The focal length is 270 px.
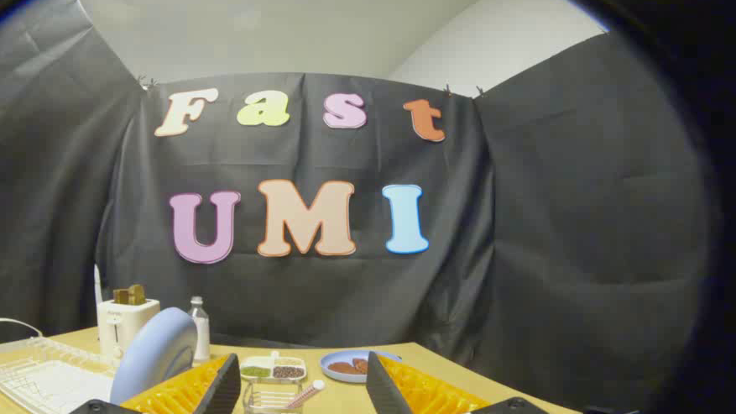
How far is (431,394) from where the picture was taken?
0.083 m

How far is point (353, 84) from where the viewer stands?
133.2cm

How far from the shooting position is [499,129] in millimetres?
1291

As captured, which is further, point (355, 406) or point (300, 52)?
point (300, 52)

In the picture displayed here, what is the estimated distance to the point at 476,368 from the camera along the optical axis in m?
1.003

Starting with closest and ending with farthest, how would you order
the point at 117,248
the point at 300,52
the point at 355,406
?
the point at 355,406 → the point at 117,248 → the point at 300,52

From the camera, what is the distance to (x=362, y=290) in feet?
3.375

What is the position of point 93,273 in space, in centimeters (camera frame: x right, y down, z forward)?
(-104.1, 24.0, 62.5)

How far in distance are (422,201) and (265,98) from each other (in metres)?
0.910

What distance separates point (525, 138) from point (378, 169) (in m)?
0.749

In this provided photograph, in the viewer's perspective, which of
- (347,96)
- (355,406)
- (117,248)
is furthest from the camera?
(347,96)

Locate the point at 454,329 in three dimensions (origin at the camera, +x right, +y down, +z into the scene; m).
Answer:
(0.393, 0.566, 1.017)

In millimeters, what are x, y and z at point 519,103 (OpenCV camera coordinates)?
(793, -631, 1148)

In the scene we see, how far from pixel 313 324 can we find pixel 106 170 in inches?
45.84

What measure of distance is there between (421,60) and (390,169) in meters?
1.597

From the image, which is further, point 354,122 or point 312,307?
point 354,122

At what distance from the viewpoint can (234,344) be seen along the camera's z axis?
834mm

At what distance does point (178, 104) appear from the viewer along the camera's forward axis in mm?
1014

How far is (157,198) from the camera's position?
873 mm

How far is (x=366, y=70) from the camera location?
2.280m

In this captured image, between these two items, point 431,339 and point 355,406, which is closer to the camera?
point 355,406

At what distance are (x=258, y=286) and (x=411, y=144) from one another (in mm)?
1001

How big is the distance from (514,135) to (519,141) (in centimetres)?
5.6
